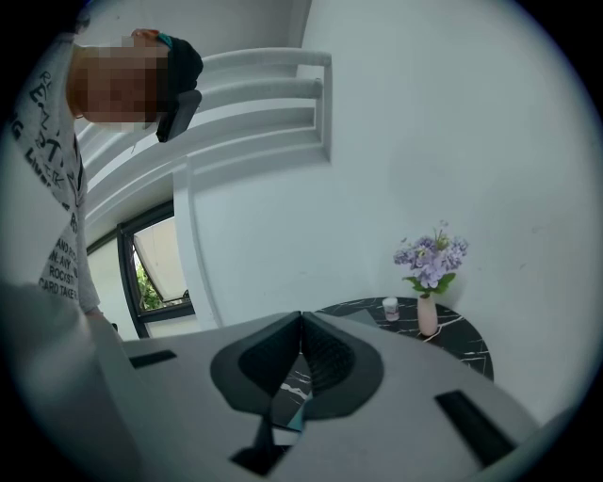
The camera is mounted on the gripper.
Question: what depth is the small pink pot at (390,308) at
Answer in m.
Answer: Its depth is about 0.440 meters.

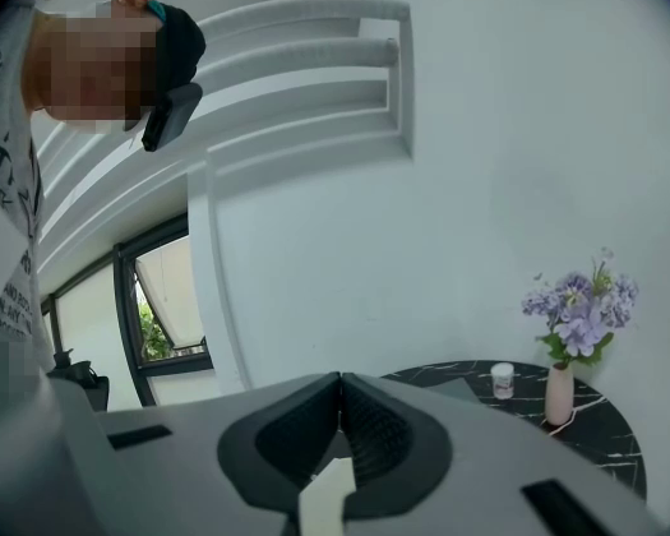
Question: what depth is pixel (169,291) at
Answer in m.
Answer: Its depth is about 1.168 meters.

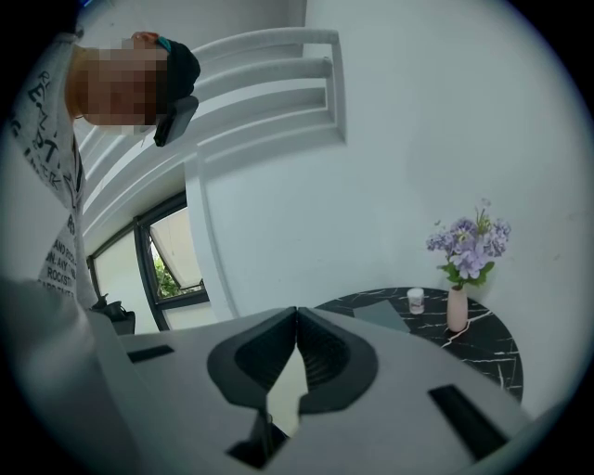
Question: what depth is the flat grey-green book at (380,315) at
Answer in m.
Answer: Its depth is about 0.427 meters.

